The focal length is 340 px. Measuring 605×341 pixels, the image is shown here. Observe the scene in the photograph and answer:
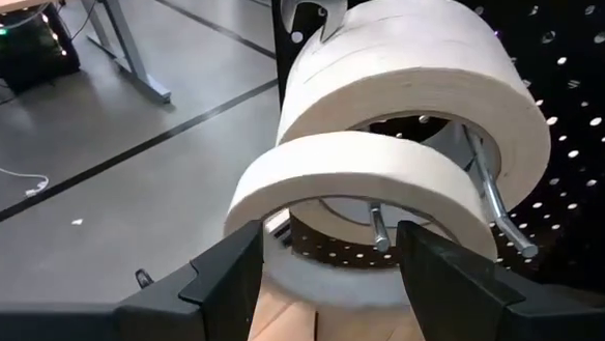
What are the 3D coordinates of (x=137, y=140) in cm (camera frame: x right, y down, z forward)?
(-92.6, -16.8, 188.5)

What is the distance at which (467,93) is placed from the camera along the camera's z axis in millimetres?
117

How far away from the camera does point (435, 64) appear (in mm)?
114

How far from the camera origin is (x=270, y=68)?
2.427 metres

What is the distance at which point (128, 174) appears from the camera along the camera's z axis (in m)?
1.682

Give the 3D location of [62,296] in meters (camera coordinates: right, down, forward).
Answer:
(-0.885, 0.467, 1.220)

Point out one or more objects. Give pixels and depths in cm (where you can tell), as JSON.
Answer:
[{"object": "wide white tape roll", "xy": [416, 74], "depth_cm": 11.5}, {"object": "wire hook", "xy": [499, 214]}, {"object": "thin white tape roll", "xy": [354, 176], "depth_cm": 9.5}]

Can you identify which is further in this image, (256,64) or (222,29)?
(222,29)

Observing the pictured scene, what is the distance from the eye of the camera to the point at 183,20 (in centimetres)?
313.2

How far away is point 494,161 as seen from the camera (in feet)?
0.441

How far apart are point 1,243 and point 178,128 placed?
3.137ft

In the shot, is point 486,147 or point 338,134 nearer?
point 338,134

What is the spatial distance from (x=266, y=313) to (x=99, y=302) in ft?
3.818

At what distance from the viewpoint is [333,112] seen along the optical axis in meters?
0.127

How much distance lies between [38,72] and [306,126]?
9.710 ft

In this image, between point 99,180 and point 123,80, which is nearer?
point 99,180

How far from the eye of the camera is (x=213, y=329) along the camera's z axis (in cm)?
6.2

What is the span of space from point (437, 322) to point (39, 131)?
2487 mm
